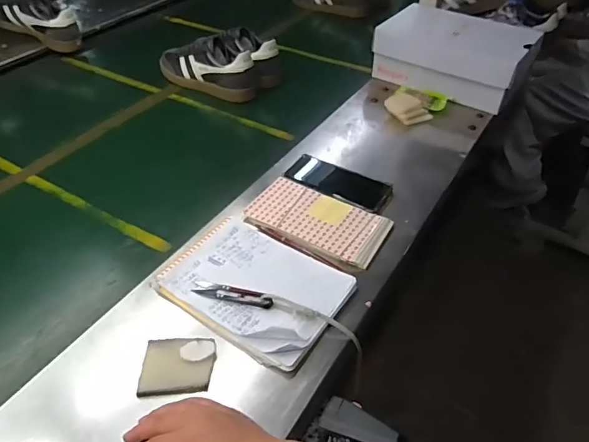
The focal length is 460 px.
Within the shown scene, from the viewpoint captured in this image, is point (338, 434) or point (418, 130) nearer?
point (338, 434)

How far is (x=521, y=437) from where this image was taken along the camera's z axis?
1076 millimetres

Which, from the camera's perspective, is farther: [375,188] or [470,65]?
[470,65]

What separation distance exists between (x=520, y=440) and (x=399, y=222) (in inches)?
29.72

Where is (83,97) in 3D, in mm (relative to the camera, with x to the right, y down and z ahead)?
(-590, -347, 1289)

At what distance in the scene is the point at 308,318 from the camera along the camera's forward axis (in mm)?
529

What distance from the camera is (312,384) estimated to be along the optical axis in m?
0.492

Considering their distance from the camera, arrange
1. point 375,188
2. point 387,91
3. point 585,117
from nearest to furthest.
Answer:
point 375,188
point 387,91
point 585,117

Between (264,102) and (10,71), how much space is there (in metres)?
0.658

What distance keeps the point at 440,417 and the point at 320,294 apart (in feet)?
2.507

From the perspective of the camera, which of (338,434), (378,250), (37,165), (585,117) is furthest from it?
(585,117)

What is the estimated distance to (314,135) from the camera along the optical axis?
32.92 inches

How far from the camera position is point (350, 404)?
15.23 inches

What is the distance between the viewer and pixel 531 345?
1.285m

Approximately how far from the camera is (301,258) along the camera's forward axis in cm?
60.7

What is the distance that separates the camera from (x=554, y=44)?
4.282ft

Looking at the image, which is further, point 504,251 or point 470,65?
point 504,251

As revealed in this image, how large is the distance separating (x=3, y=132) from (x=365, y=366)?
1060mm

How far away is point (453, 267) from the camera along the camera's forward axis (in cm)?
135.8

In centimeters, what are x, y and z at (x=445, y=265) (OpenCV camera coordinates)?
(44.3, 12.9, 135.3)

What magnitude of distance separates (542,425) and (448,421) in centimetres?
21.0

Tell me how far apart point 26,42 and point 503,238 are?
1514mm

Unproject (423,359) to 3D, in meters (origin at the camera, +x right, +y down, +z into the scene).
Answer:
(0.338, 0.361, 1.201)
